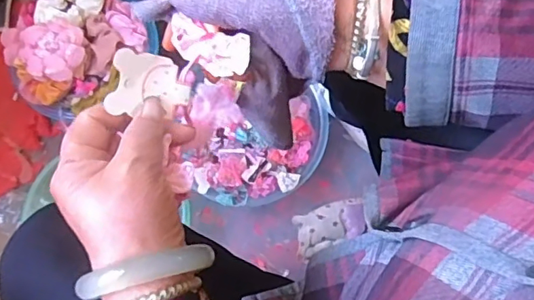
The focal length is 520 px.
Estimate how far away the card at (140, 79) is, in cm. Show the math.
Edges: (103, 99), (188, 99)
True size ≈ 5.3 cm
Size in pixels = 188 - 103 = 85 px
Distance from the camera = focal length * true size / size in pixels = 520 * 5.3 / 85 = 32.4 cm
